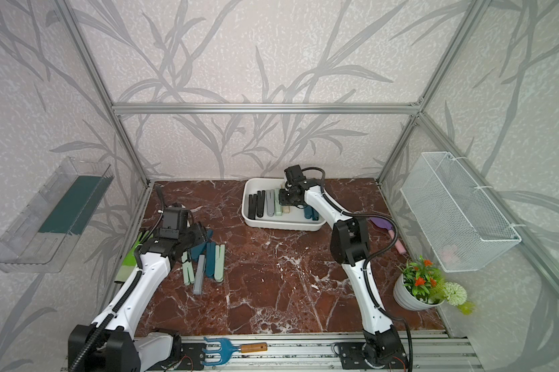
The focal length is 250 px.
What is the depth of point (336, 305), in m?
0.853
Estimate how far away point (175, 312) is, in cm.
83.6
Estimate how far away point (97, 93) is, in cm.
88.9
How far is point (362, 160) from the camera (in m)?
1.192
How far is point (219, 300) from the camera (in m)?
0.864
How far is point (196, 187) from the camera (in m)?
1.210
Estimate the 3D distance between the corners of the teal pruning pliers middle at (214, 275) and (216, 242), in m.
0.128
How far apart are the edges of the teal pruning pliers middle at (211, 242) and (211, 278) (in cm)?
14.2
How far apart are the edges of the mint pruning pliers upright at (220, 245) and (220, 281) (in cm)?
13.8
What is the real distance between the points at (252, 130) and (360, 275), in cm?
70.3
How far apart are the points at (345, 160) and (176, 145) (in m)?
0.793
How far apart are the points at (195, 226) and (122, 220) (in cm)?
51.3
